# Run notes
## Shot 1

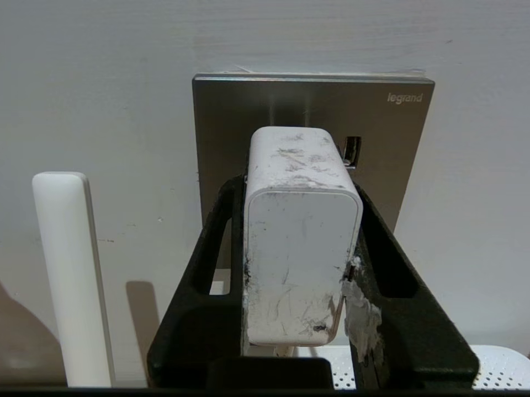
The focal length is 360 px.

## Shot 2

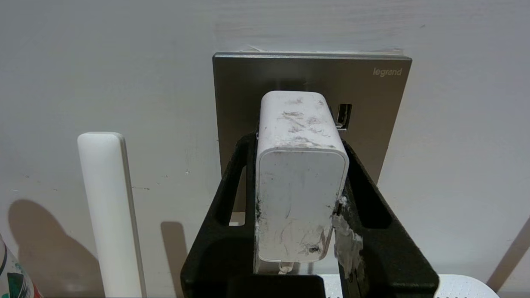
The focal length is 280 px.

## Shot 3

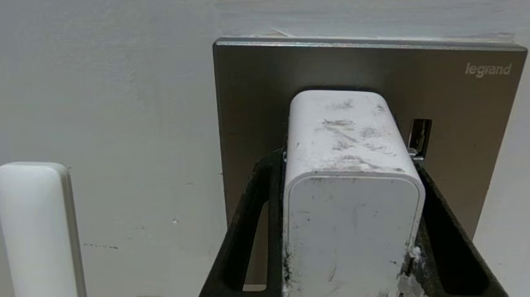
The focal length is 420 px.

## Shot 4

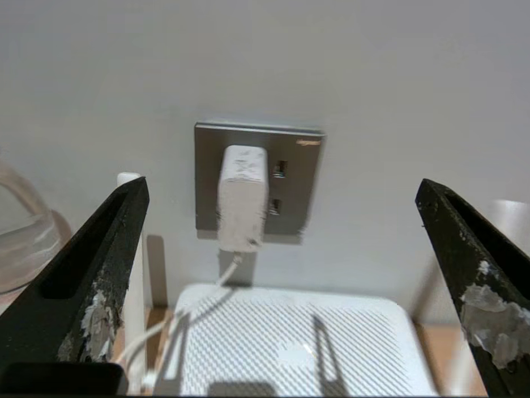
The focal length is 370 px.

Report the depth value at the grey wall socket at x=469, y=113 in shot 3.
Around 12.5 centimeters.
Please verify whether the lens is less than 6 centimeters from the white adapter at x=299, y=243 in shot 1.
Nope.
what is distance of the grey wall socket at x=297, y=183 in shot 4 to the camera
Roughly 27.3 centimeters from the viewpoint.
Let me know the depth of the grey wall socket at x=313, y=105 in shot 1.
13.4 centimeters from the camera.
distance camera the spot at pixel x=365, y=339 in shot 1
The depth is 8.3 centimeters.
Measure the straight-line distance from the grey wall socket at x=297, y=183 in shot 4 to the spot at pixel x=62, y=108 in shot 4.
Looks like 17.7 centimeters.
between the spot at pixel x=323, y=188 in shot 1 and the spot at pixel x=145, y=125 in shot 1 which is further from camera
The spot at pixel x=145, y=125 in shot 1 is farther.
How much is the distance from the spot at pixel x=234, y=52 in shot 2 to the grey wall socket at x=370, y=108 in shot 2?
That's roughly 7.0 centimeters.
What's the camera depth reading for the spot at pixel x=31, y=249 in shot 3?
Estimated at 9.3 centimeters.
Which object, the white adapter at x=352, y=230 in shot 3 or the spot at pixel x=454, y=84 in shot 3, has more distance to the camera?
The spot at pixel x=454, y=84 in shot 3 is further.
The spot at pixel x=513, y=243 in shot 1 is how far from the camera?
It's about 18.7 centimeters away.
